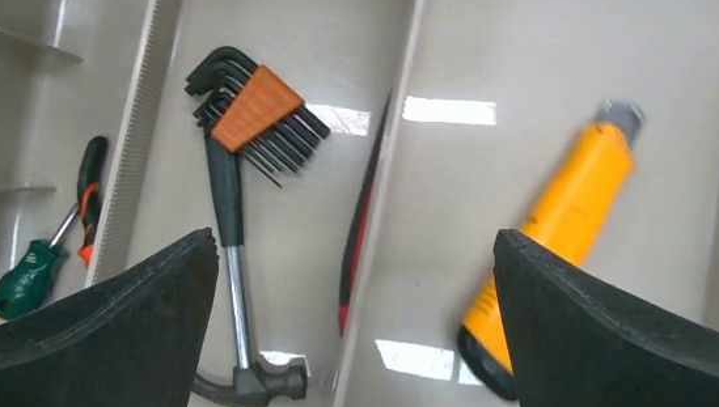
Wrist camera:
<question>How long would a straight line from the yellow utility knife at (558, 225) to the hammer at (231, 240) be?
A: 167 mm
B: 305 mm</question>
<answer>A</answer>
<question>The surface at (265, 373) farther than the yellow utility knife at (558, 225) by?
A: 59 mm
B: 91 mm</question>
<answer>A</answer>
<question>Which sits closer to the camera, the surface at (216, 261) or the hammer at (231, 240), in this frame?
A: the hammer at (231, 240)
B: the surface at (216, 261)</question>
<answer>B</answer>
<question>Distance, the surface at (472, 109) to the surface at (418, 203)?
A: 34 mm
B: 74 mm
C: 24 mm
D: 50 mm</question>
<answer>D</answer>
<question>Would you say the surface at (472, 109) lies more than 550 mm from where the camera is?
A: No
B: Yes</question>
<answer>A</answer>
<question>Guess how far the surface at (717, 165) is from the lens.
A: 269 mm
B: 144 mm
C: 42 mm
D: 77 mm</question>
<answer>A</answer>
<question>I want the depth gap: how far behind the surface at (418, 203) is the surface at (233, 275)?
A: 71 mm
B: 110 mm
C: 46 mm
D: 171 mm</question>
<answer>C</answer>
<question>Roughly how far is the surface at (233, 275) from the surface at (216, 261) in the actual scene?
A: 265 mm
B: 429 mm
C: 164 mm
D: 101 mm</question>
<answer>C</answer>
